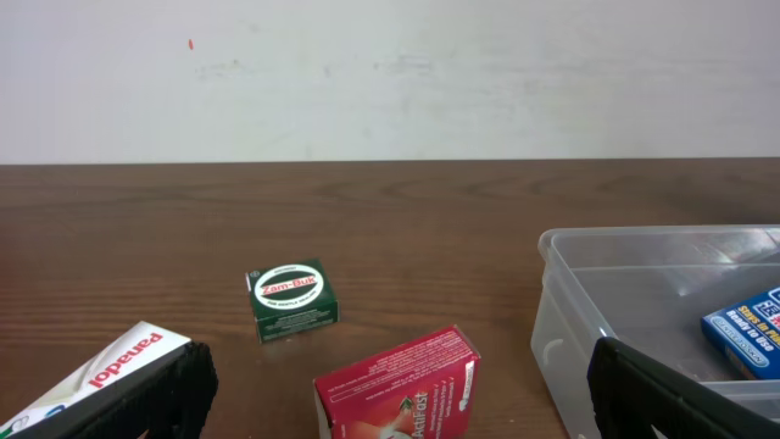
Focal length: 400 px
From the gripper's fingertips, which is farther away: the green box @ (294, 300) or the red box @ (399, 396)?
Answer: the green box
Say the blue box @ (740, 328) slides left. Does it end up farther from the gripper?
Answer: no
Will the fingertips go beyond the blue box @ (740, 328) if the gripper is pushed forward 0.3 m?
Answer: yes
